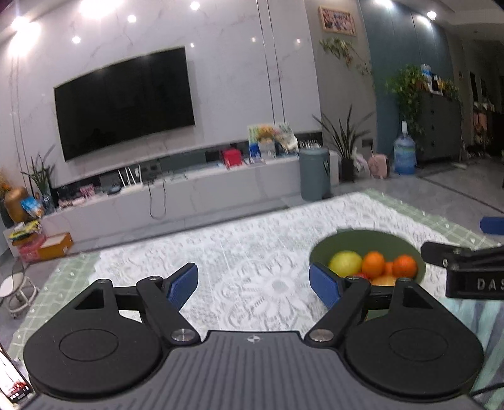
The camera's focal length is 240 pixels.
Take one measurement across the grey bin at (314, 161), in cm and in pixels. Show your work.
True size ≈ 23.9 cm
Edges: (300, 175), (330, 173)
Apparent size = √((330 − 300)² + (175 − 173)²) = 30 px
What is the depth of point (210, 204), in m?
1.84
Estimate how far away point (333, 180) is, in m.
2.06
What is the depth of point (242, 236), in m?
0.62
